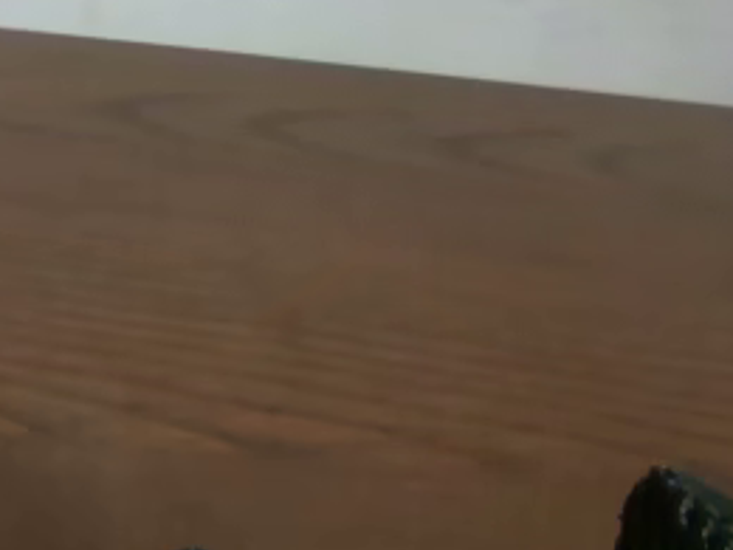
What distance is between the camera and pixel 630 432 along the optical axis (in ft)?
1.230

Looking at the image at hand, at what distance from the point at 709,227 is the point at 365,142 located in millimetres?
189

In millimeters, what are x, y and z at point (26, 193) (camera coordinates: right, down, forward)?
(-162, -38, 418)

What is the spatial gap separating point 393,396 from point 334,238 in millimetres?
104

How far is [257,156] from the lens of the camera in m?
0.489

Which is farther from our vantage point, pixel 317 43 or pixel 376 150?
pixel 317 43

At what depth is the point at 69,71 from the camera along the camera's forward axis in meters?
0.527

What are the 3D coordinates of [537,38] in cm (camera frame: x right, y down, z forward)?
(11.1, -15.8, 62.4)

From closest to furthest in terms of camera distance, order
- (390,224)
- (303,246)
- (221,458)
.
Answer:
(221,458) → (303,246) → (390,224)

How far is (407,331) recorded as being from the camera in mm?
396

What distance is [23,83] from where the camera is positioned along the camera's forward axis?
19.93 inches

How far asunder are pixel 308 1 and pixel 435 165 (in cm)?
14.9

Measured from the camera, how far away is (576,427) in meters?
0.371

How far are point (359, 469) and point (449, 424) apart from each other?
0.045 metres

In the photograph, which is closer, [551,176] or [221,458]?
[221,458]

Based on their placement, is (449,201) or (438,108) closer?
(449,201)

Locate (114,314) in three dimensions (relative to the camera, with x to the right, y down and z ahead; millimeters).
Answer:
(-102, 16, 363)

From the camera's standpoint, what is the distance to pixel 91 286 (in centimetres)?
37.5

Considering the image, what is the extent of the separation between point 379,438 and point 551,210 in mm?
209

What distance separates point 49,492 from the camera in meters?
0.289

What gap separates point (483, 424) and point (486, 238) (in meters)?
0.132

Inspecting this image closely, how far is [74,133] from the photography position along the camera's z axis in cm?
47.0

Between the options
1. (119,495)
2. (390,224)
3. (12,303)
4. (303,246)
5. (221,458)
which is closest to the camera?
(119,495)
